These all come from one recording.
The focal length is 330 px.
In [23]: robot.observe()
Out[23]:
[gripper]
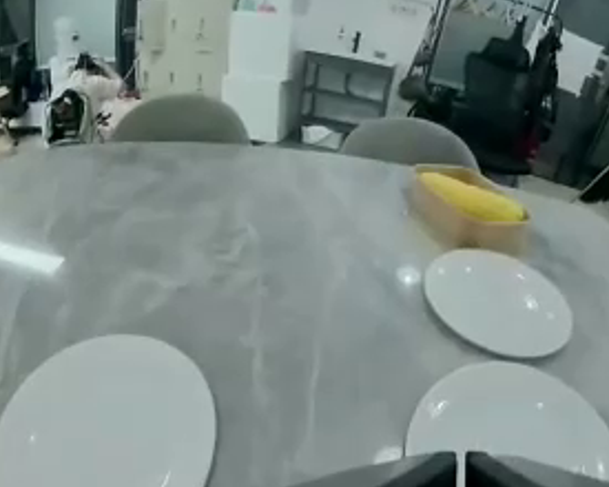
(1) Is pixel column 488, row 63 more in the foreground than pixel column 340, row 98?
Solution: Yes.
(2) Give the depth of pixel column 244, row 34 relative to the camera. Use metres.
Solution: Around 2.61 metres.
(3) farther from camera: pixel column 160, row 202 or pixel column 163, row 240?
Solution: Pixel column 160, row 202.
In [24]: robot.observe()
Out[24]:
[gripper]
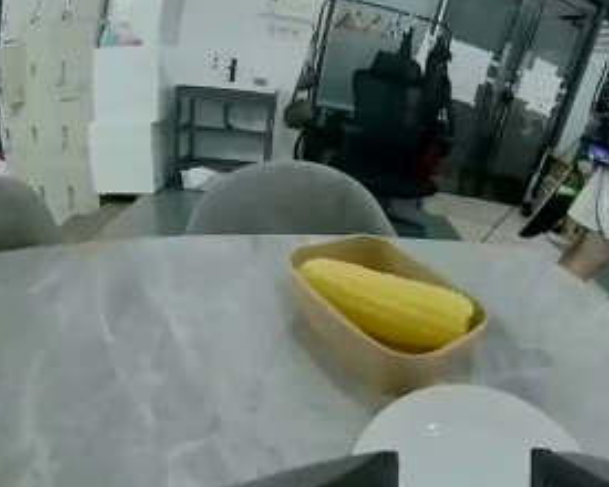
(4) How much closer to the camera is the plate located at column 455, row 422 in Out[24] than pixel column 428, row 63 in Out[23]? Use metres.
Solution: 2.43 metres.
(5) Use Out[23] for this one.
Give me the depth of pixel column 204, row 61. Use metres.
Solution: Around 2.84 metres.
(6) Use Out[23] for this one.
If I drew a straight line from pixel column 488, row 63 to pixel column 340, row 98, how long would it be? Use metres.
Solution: Around 1.36 metres.
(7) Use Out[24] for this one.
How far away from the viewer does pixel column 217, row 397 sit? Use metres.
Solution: Around 0.23 metres.
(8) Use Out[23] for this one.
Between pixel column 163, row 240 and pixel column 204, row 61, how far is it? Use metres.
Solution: Around 2.97 metres.
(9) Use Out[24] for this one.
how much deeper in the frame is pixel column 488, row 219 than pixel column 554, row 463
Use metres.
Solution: Around 2.79 metres.
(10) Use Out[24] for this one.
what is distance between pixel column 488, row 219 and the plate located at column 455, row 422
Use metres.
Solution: Around 3.12 metres.
